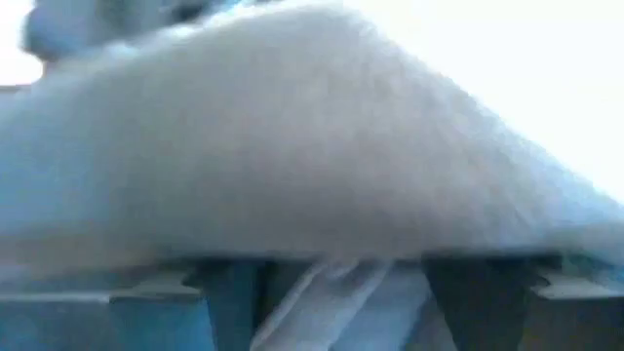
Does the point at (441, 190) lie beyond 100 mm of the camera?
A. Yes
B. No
B
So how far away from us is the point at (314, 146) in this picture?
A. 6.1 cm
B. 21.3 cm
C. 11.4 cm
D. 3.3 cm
A
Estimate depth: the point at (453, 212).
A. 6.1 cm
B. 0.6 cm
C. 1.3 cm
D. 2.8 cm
A
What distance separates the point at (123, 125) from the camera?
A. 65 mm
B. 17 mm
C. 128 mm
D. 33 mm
A
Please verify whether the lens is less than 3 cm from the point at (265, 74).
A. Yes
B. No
B
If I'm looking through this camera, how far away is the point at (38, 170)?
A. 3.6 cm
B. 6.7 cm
B
